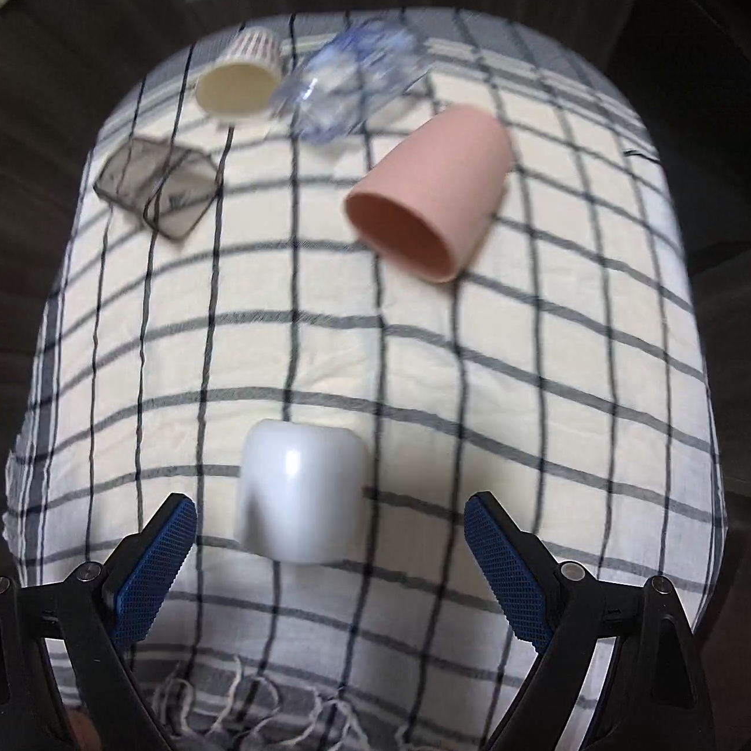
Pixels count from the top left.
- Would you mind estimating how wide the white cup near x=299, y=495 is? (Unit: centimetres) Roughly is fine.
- approx. 6 cm
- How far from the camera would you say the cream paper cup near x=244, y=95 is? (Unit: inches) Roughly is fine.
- approx. 8 in
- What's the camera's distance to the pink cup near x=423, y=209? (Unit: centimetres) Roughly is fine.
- approx. 14 cm
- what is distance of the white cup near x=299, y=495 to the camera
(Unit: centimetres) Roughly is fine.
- approx. 16 cm
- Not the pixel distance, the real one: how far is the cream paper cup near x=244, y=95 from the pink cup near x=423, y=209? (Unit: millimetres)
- approx. 200 mm
